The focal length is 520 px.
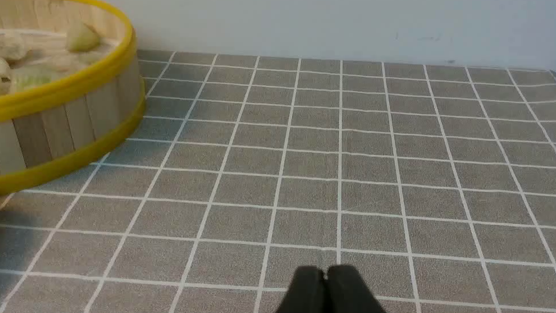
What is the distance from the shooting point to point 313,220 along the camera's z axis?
0.318 metres

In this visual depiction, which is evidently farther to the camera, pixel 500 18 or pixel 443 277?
pixel 500 18

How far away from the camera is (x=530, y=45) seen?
50.6cm

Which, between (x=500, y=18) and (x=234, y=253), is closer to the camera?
(x=234, y=253)

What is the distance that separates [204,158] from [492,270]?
8.01 inches

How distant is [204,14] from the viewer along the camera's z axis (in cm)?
50.6

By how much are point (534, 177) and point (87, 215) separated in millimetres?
300

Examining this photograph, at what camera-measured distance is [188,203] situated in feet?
1.085

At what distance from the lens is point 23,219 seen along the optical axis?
31.9 cm

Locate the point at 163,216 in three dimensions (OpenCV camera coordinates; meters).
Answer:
(-0.070, 0.037, 0.321)

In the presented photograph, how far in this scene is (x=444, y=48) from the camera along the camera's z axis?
0.513 metres

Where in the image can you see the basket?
[47,126]

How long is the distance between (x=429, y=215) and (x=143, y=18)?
0.342 metres

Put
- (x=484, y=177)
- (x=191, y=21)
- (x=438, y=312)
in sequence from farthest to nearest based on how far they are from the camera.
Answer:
(x=191, y=21) → (x=484, y=177) → (x=438, y=312)

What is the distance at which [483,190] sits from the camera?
1.136ft

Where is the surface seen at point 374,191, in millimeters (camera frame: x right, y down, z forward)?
(65, 23, 344)

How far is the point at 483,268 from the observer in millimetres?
287

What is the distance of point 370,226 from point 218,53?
0.284m
